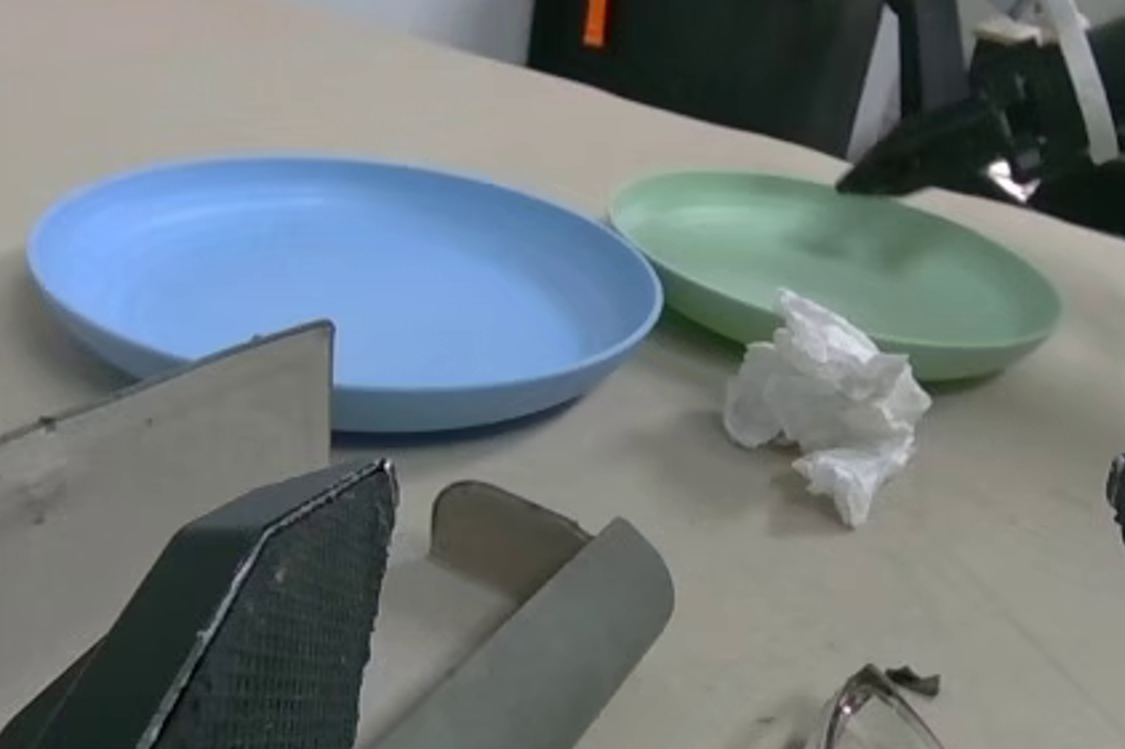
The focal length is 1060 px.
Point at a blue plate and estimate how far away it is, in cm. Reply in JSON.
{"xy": [483, 302], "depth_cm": 36.7}
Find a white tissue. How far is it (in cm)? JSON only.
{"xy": [819, 390], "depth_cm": 31.6}
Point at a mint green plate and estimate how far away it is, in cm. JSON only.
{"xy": [945, 297], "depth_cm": 45.3}
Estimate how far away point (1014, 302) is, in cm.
43.2
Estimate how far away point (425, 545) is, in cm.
24.4
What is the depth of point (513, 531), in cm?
23.1
